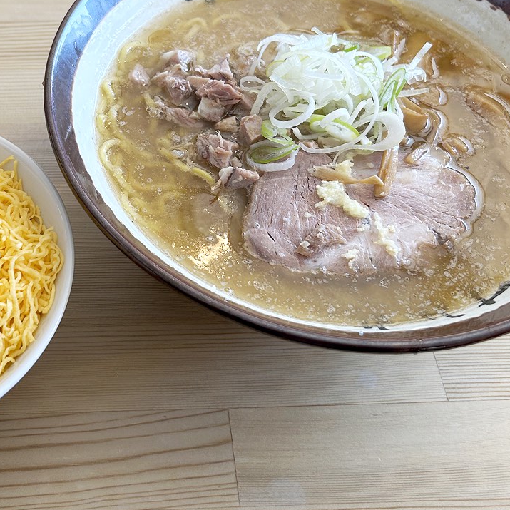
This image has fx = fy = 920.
Measured from the camera, the sliced chashu pork is 38 cm away.
The camera sees pixel (138, 491) at a depth of 35 cm.
The vector from pixel (138, 491) to the sliced chashu pork at (360, 217) has a length of 14 cm.
A straight line from pixel (54, 81) to pixel (297, 373) would be 15 cm long.
Pixel (54, 81) is at a depth of 38 cm.
